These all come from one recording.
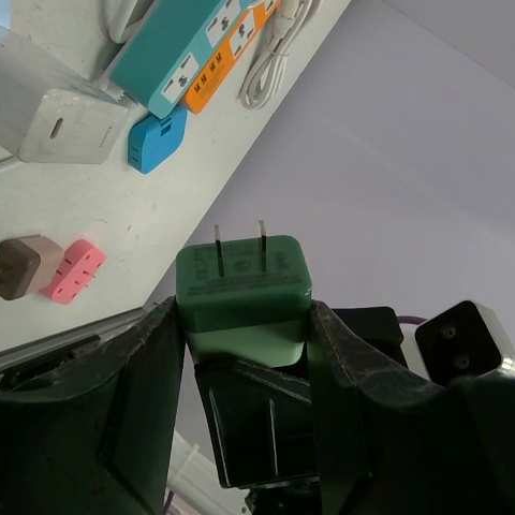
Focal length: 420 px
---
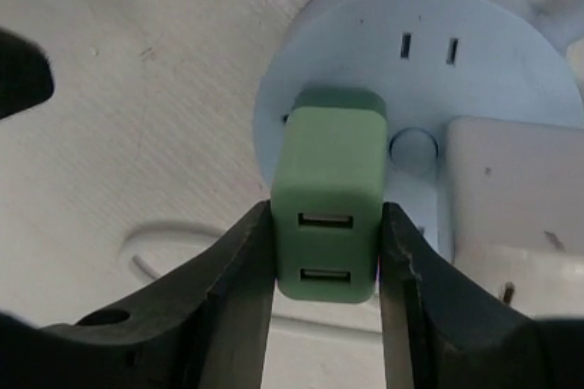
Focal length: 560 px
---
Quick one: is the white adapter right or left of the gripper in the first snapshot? left
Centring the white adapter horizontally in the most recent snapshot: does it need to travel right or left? left
